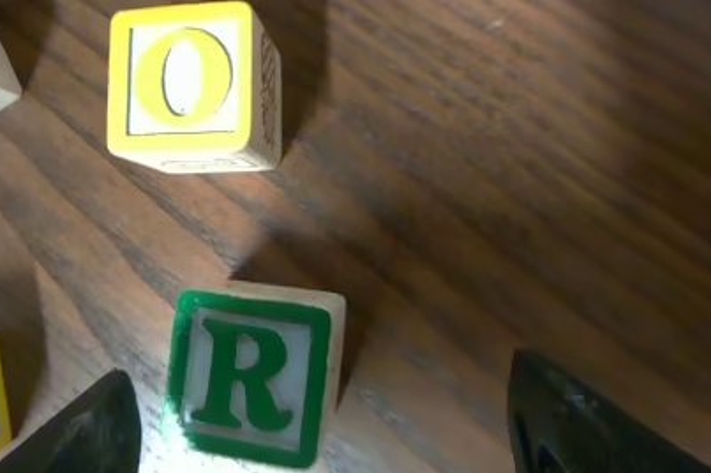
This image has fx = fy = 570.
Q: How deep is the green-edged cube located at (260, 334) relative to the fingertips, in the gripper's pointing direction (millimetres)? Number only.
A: 14
